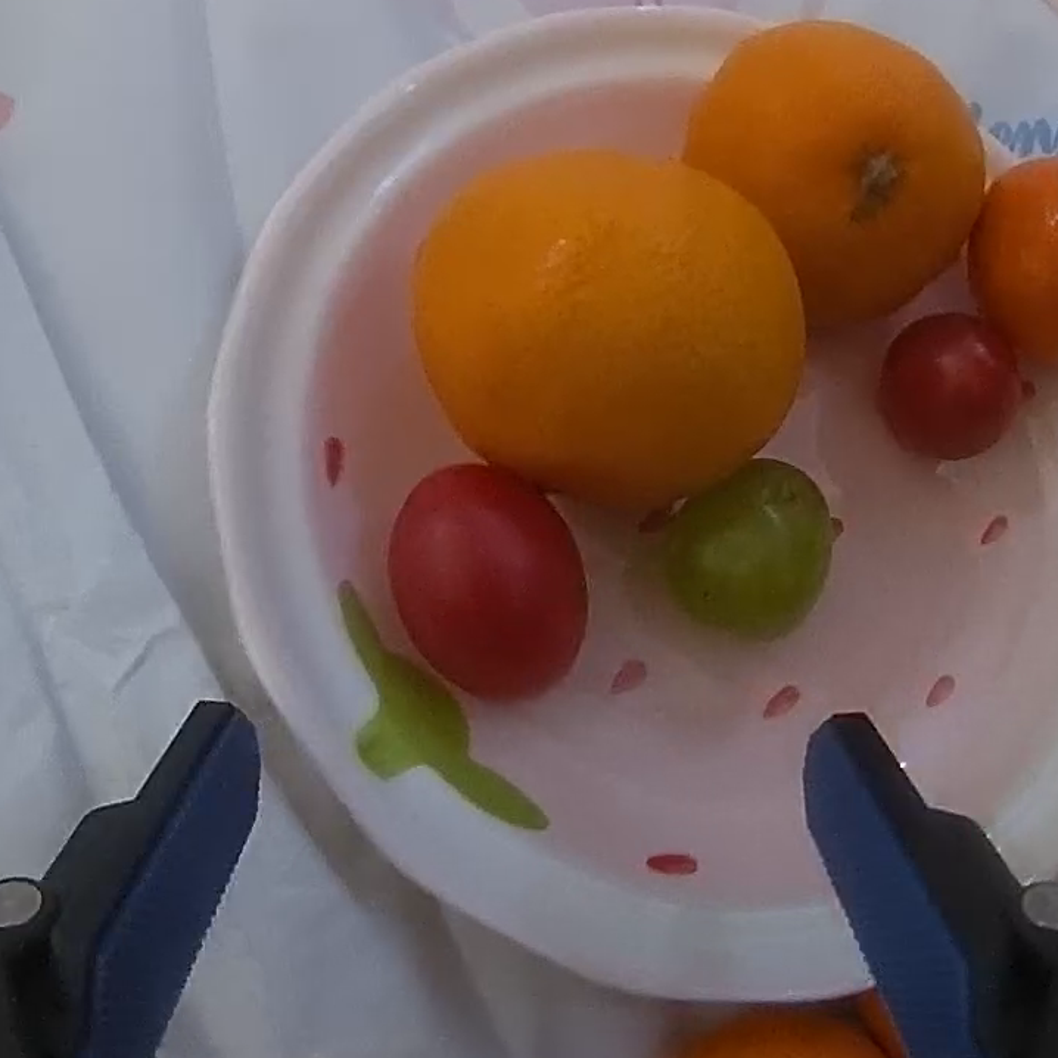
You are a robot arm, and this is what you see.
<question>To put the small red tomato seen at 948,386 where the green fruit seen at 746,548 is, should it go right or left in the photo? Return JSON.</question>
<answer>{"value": "left"}</answer>
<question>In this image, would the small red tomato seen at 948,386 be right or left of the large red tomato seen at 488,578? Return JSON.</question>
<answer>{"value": "right"}</answer>
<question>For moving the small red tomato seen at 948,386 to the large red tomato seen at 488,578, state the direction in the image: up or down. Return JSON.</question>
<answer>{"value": "down"}</answer>
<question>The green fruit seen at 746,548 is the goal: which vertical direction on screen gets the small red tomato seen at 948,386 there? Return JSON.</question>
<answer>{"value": "down"}</answer>
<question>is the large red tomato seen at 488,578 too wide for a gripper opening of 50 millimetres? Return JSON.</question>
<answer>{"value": false}</answer>
